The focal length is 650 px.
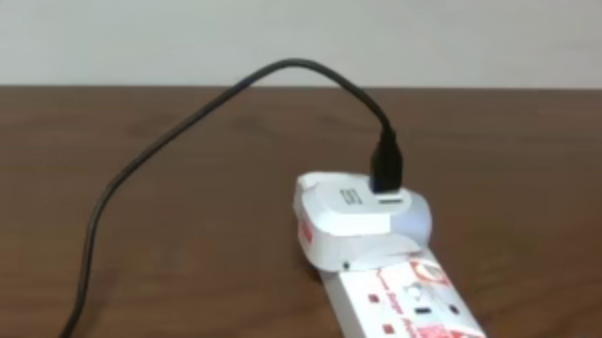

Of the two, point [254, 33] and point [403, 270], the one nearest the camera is point [403, 270].
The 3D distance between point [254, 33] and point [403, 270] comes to 330 mm.
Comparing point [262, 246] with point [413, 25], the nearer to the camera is point [262, 246].
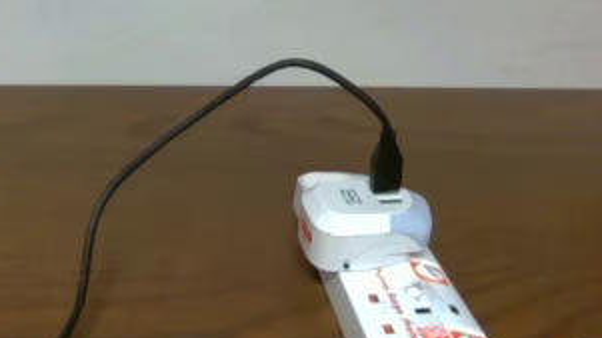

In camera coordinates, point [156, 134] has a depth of 533 mm.
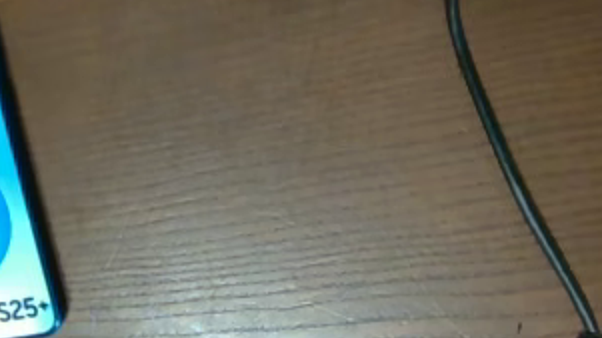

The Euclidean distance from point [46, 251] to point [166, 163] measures 65 mm.
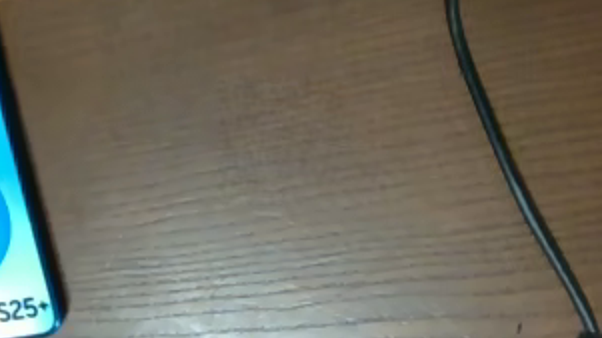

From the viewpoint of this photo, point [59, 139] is 256 mm away.
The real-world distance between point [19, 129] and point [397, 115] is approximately 152 mm.
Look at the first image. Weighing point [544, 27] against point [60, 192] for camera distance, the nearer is point [60, 192].
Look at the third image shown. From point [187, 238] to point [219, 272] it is 19 mm.
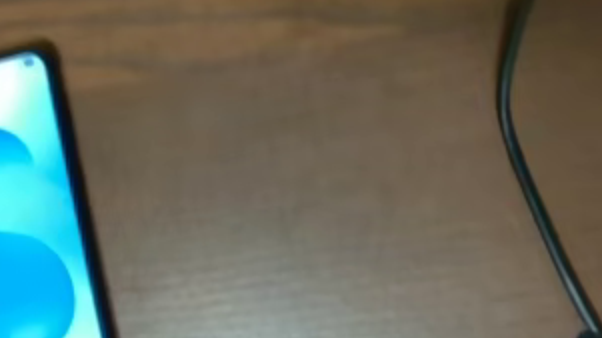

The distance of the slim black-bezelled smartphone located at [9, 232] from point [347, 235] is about 145 mm.
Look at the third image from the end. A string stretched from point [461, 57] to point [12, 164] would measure 178 mm.
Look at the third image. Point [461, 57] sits 251 mm from the camera.
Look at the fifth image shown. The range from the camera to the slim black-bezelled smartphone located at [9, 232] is 268 mm.
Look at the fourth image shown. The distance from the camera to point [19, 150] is 255 mm.
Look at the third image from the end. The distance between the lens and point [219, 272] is 263 mm.
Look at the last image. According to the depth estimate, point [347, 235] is 269 mm from the camera.
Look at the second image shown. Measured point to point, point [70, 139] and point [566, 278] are 374 mm apart.
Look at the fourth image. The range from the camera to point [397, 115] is 255 mm.
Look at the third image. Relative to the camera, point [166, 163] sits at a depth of 257 mm.
